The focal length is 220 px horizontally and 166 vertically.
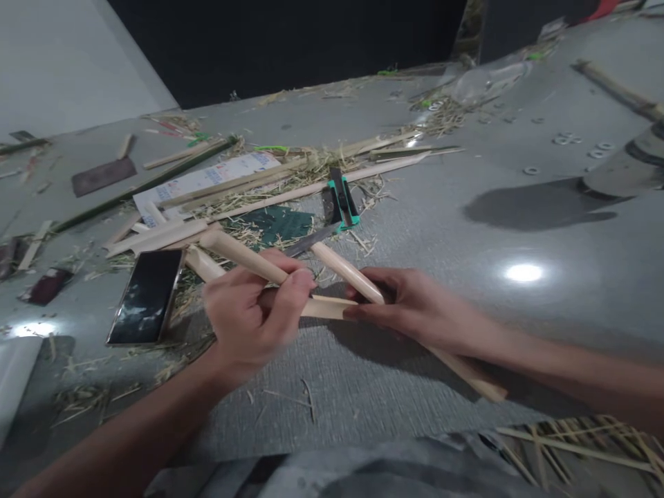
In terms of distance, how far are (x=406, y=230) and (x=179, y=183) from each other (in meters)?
0.421

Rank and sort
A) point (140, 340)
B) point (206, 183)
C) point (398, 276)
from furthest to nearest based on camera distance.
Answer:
point (206, 183) → point (140, 340) → point (398, 276)

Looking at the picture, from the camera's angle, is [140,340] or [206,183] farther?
[206,183]

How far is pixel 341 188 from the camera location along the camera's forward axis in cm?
34.8

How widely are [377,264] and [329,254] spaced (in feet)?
0.296

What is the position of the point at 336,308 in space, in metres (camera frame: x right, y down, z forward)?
(0.004, 0.082, 0.226)

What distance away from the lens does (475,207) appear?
33.5cm

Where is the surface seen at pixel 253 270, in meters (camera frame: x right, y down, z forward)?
(-0.045, 0.016, 0.120)

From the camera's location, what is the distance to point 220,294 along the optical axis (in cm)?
13.3

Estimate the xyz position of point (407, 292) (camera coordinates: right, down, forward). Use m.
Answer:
(0.068, 0.053, 0.204)

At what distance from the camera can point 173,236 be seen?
32.8 centimetres

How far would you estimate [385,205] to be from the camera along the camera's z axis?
0.346 meters

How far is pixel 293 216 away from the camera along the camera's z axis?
347mm

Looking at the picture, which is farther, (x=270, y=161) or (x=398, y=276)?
(x=270, y=161)

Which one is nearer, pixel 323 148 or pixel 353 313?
pixel 353 313

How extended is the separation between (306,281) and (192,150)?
1.771ft

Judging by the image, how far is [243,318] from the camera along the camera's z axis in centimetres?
13.7

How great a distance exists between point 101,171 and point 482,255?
76.4cm

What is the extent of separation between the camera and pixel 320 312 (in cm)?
21.5

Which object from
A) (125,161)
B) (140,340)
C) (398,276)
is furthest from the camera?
(125,161)

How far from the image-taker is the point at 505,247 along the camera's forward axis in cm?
29.9

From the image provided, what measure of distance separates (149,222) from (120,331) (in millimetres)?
226

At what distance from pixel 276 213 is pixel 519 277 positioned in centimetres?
34.4
